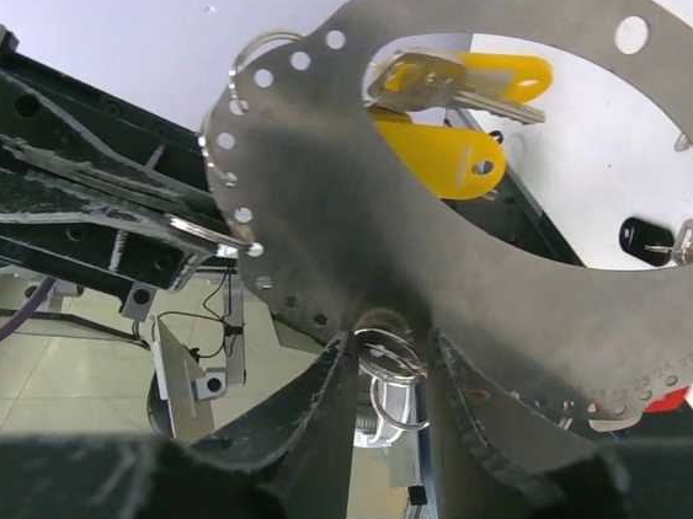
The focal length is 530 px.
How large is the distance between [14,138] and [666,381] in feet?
0.715

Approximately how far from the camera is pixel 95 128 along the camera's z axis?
0.200m

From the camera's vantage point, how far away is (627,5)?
0.116 m

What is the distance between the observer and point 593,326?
0.496 ft

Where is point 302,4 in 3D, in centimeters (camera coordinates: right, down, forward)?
(-5.1, -30.3, 64.6)

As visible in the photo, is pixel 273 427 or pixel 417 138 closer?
pixel 273 427

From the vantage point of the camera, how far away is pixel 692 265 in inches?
5.65

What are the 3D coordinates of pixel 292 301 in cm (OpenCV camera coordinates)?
(-1.4, 1.1, 14.5)

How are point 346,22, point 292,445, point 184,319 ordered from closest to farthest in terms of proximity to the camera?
point 292,445
point 346,22
point 184,319

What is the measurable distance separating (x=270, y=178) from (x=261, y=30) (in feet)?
1.936

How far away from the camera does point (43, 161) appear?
16.9cm

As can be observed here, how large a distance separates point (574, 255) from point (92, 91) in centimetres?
31.0

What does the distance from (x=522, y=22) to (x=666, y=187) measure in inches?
8.09

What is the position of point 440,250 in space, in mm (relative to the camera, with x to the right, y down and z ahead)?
(25, -2, 141)

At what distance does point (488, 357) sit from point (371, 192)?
2.41 inches

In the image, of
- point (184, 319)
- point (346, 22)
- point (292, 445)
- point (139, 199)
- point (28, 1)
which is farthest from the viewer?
point (184, 319)

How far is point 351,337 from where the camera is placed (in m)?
0.132

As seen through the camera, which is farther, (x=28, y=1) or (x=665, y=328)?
(x=28, y=1)

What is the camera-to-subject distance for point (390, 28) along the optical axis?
0.402ft

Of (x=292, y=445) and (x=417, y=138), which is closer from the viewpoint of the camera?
(x=292, y=445)

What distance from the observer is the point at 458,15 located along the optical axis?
12.0cm

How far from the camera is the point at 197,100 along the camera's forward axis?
2.295ft

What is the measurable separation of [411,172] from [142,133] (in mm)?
121
